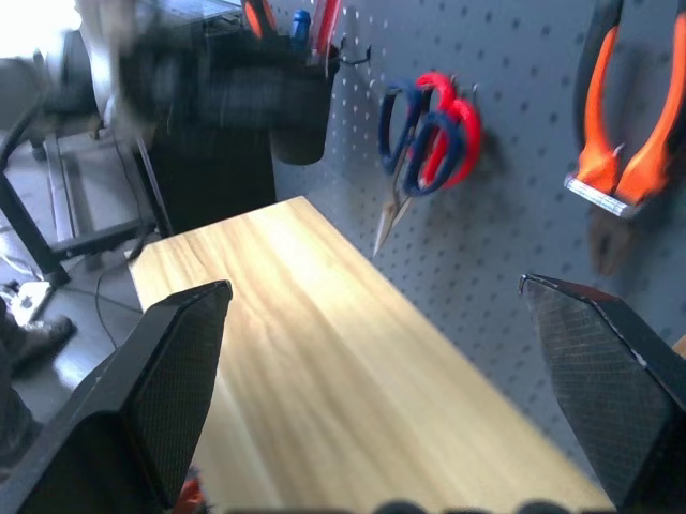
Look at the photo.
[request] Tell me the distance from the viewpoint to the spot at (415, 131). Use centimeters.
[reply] Approximately 34.8 cm
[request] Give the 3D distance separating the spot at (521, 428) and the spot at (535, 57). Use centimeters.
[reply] Approximately 31.5 cm
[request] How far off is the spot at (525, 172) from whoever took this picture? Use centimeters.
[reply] Approximately 30.0 cm
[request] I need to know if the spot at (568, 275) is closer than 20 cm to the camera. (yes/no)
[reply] No
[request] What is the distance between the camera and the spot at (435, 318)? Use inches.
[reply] Approximately 18.8 in
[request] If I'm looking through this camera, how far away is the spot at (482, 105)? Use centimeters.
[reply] Approximately 31.1 cm
